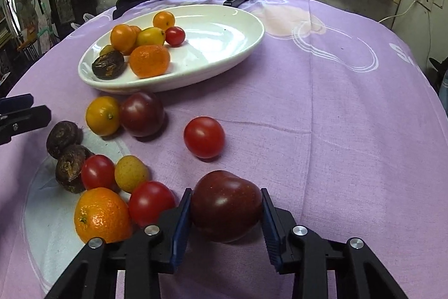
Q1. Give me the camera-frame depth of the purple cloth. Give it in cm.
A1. 16.2 cm

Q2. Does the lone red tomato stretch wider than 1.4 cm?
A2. yes

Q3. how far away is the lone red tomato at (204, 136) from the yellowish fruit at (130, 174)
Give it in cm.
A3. 5.8 cm

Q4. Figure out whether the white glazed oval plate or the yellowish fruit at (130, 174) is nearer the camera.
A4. the yellowish fruit

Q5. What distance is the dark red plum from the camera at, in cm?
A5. 9.3 cm

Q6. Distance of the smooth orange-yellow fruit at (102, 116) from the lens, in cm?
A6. 14.1 cm

